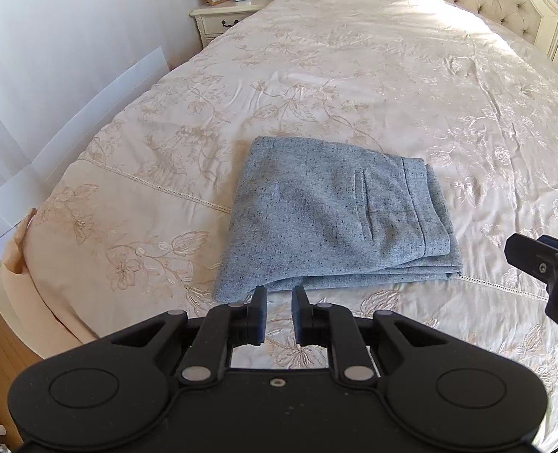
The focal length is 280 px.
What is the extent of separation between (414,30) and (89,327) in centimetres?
131.6

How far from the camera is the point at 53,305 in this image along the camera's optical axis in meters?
0.30

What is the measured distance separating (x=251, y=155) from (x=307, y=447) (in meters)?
0.39

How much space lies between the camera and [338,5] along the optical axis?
0.93 m

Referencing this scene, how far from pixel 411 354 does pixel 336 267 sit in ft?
0.77

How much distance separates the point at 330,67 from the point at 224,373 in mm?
687

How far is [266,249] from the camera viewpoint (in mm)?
302

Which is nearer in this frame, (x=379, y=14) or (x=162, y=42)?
(x=379, y=14)

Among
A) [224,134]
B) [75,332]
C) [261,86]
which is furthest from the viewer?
[261,86]

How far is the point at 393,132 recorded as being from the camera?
44.5 centimetres

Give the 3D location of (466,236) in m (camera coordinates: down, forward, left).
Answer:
(0.014, 0.340, -0.278)

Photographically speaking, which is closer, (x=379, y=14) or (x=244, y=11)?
(x=379, y=14)

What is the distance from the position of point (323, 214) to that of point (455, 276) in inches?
8.01

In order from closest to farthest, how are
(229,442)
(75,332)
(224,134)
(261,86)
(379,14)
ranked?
1. (229,442)
2. (75,332)
3. (224,134)
4. (261,86)
5. (379,14)

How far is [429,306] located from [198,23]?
1.88m

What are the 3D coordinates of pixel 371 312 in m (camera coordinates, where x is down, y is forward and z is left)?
(0.099, 0.295, -0.107)

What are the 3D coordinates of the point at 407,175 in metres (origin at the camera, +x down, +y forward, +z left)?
(-0.073, 0.356, -0.181)

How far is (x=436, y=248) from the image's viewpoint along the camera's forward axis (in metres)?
0.30

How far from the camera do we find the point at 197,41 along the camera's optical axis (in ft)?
4.76

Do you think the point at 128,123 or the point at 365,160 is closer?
the point at 365,160

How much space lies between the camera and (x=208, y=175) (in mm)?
414

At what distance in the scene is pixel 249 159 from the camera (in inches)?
15.38

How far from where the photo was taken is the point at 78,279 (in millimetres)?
329
